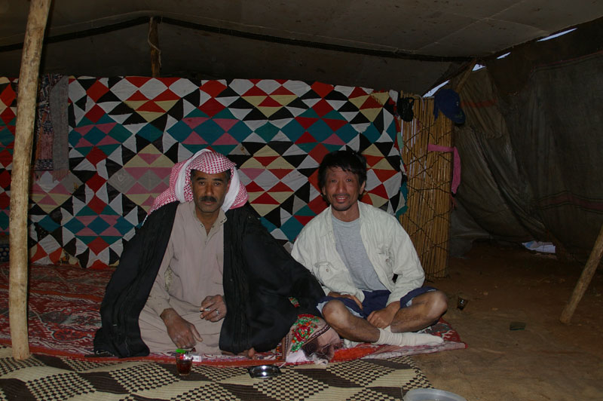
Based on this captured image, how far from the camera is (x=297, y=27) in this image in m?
4.69

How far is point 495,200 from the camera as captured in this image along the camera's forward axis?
592cm

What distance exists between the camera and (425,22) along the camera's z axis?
4.22 meters

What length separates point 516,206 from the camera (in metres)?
5.65

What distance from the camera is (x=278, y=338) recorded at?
2.46 meters

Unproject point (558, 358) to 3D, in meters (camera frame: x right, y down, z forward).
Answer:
(1.57, 0.96, 2.65)

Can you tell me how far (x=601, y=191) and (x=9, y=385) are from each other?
4.99 metres

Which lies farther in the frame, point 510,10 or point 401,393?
point 510,10

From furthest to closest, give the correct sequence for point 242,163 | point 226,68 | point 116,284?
1. point 226,68
2. point 242,163
3. point 116,284

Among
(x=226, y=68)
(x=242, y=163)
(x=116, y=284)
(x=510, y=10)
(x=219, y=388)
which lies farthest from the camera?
(x=226, y=68)

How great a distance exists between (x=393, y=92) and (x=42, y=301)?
3.90 metres

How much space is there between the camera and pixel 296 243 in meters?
2.98

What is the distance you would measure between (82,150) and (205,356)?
10.6ft

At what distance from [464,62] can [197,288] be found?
13.9 feet

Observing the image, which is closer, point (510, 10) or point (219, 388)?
point (219, 388)

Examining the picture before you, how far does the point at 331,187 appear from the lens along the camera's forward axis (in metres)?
2.84

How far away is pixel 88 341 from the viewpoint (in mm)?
2668

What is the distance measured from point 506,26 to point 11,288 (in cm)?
447

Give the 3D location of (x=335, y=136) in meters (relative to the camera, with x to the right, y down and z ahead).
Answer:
(0.38, -0.71, 4.76)

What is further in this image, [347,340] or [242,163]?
[242,163]

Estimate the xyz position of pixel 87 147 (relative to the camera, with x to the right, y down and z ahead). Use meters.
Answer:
(-2.32, -0.58, 4.72)

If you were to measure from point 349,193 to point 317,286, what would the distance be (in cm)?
65

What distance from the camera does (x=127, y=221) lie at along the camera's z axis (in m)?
4.72
